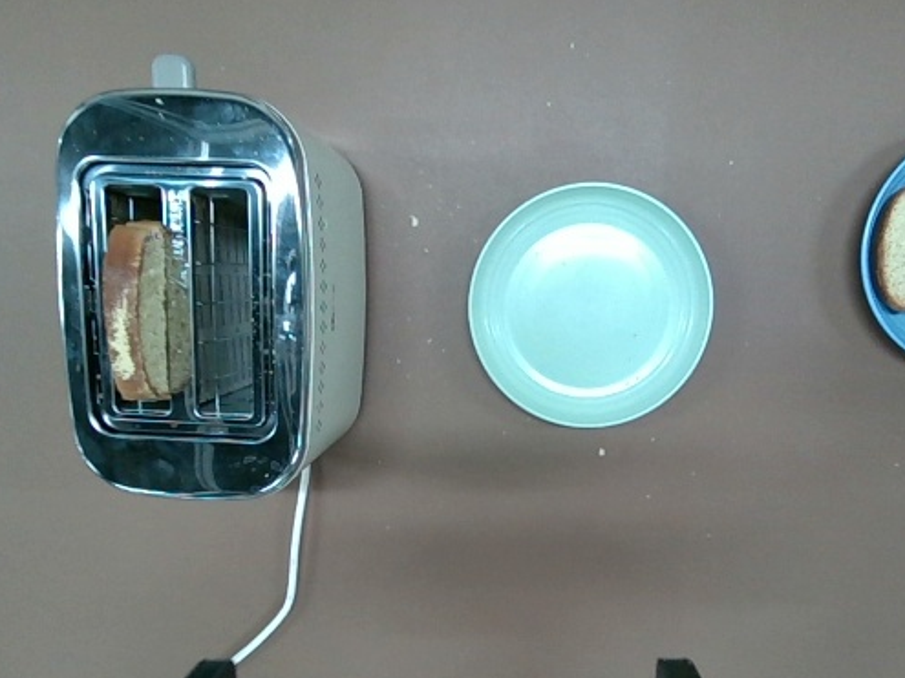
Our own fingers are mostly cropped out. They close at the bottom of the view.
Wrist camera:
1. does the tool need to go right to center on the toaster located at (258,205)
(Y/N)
N
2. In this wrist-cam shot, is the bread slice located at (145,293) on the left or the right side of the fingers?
Left
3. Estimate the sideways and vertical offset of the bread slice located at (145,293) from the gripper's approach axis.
18.3 cm left, then 10.5 cm up
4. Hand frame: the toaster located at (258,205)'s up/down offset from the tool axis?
15.8 cm up
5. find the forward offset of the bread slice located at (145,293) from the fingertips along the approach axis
23.6 cm
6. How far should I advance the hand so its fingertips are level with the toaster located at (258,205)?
26.6 cm
